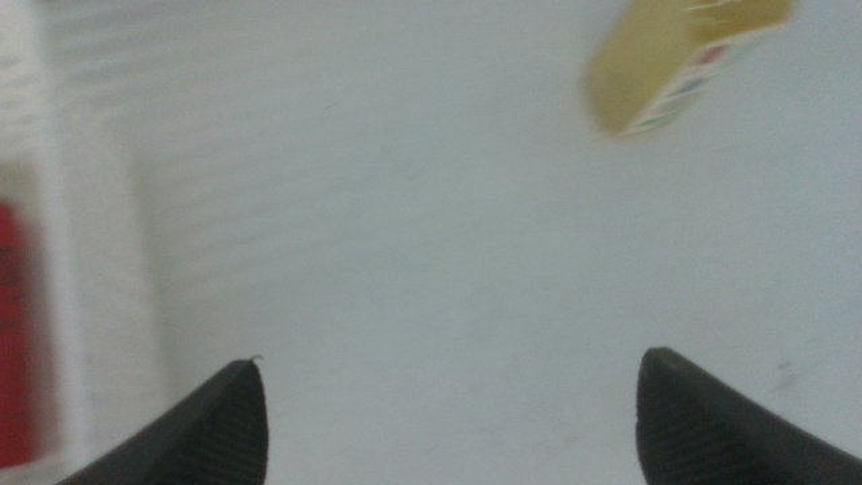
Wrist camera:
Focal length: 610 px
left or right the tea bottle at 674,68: right
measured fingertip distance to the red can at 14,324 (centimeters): 27.5
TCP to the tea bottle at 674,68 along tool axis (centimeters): 24.3
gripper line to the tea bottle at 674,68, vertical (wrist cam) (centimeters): up 4.2
